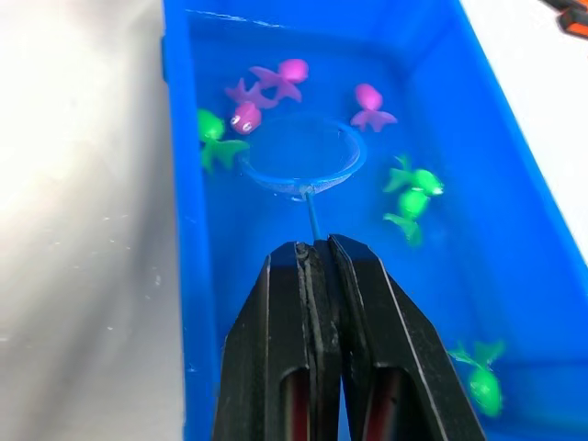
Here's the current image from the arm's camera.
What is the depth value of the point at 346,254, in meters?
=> roughly 0.08 meters
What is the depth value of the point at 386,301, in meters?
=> roughly 0.07 meters
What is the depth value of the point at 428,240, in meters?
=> roughly 0.23 meters
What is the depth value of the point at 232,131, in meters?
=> roughly 0.21 meters
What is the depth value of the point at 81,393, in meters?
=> roughly 0.15 meters
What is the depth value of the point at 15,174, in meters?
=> roughly 0.18 meters
